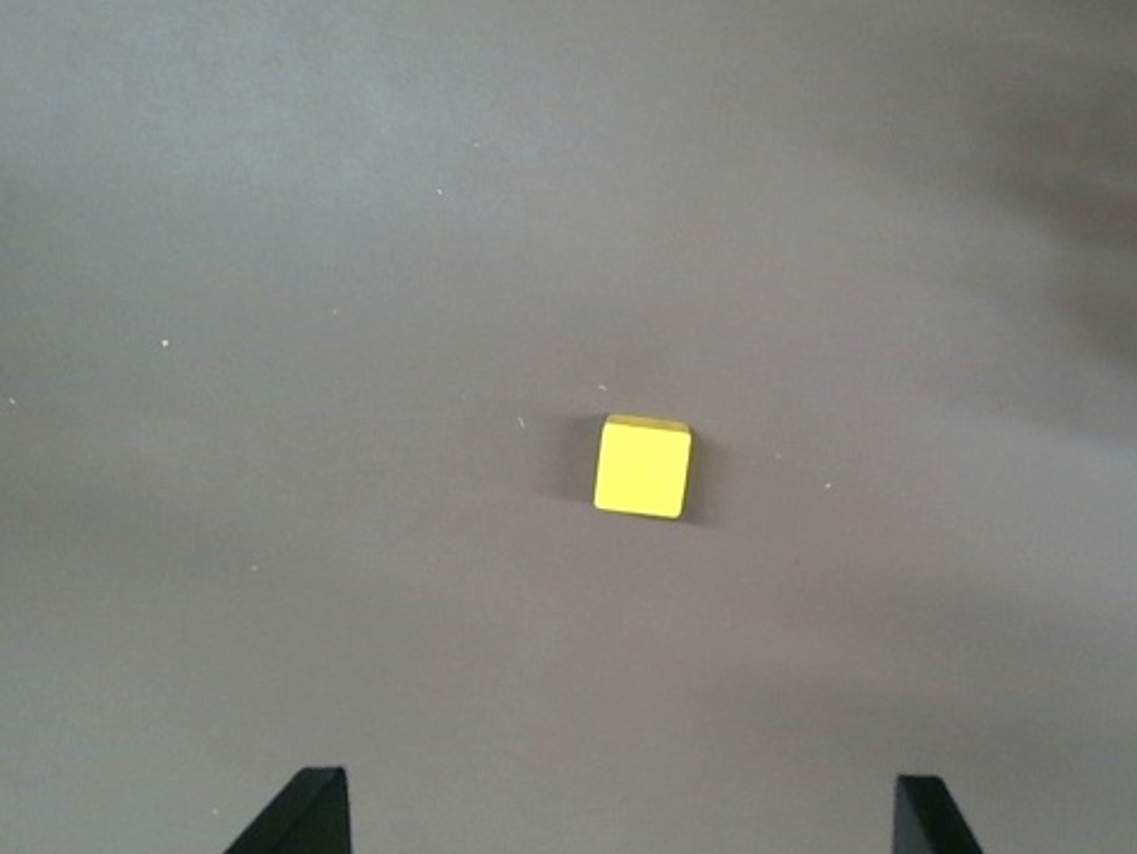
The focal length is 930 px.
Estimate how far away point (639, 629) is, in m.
0.591
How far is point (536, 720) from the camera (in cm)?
60.0
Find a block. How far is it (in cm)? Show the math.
Pixel: (646, 454)
Edge pixels: (637, 514), (648, 419)
Size in pixels = sqrt((648 - 637)^2 + (514 - 419)^2) = 96 px
Physical size: about 5.4 cm
Distance from the camera = focal length * physical size / size in pixels = 930 * 5.4 / 96 = 52.3 cm
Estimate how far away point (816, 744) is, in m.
0.605
